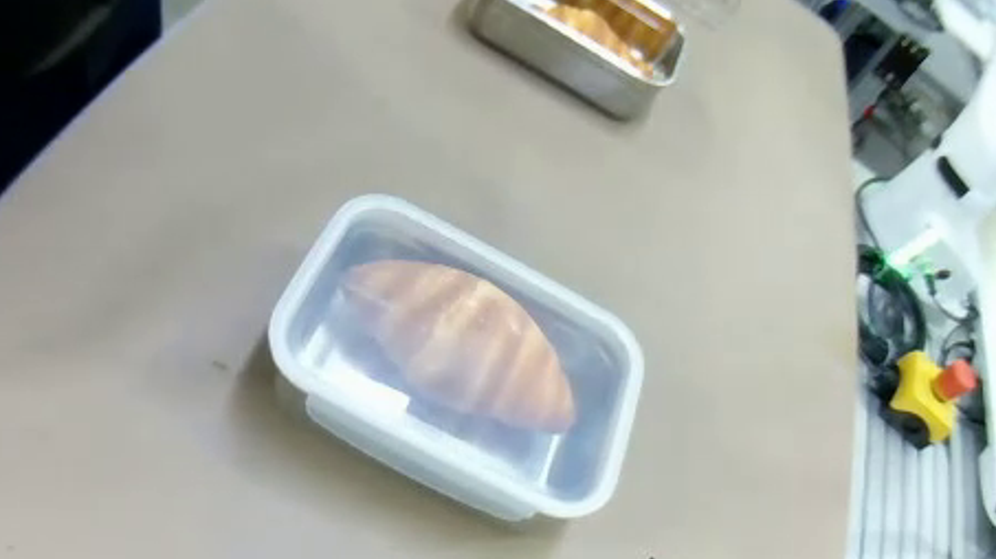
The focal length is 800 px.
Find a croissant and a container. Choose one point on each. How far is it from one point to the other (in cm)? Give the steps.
Croissant: pixel (462, 342), depth: about 42.0 cm
Container: pixel (418, 362), depth: about 42.0 cm
Offset across the image: about 2.5 cm
Depth offset = 42.0 - 42.0 = 0.0 cm
Total distance = sqrt(offset across the image^2 + depth offset^2) = sqrt(2.5^2 + 0.0^2) = 2.5 cm
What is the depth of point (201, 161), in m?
0.49
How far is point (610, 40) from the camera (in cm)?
62.7
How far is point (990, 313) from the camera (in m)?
0.89
